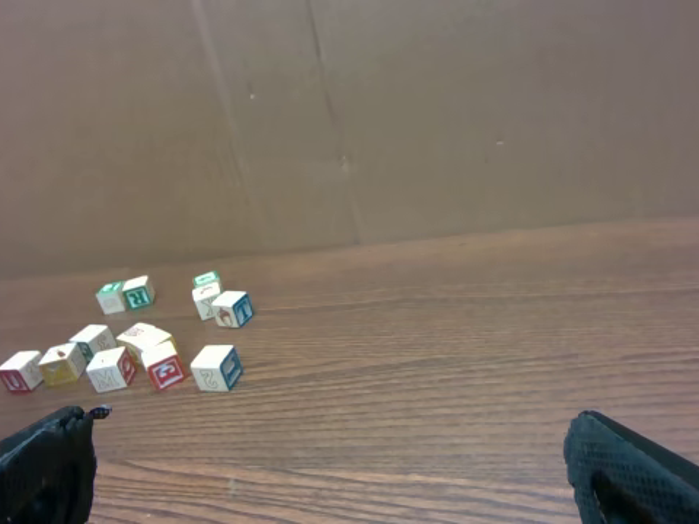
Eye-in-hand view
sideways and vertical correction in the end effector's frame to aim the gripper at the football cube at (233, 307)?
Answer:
left by 118 mm, down by 186 mm
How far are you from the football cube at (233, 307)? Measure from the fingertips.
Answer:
429 mm
